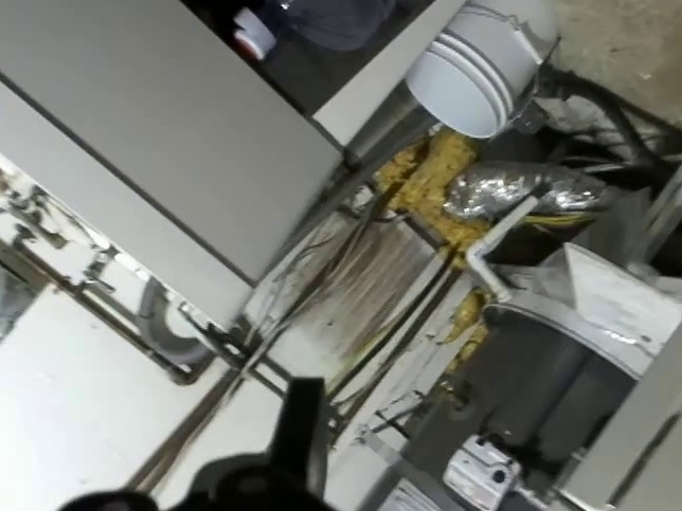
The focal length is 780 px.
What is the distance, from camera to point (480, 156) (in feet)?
5.456

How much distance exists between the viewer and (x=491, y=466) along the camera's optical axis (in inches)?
50.80

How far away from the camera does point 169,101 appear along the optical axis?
1.209 m

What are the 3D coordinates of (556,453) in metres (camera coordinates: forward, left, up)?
(1.252, -0.358, -0.329)

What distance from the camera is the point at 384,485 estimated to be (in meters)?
1.503

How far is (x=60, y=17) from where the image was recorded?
1.169 metres

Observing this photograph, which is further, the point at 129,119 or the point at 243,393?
the point at 243,393

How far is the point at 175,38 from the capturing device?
1230 millimetres

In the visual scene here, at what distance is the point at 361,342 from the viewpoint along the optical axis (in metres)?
1.668

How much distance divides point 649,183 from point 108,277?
1049mm

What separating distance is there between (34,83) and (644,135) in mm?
1060

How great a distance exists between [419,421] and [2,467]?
877 mm

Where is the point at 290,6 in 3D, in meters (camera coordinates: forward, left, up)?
(1.249, 0.076, 0.388)

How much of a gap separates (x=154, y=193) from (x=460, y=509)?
2.453 feet

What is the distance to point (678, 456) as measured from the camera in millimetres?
465

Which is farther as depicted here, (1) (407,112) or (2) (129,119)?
(1) (407,112)

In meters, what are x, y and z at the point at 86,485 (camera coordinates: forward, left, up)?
(1.684, 0.544, -0.495)

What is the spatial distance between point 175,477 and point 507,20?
45.30 inches

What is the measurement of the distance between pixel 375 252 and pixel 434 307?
18.5cm

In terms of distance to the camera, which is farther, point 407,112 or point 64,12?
point 407,112

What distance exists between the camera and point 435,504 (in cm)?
138.1
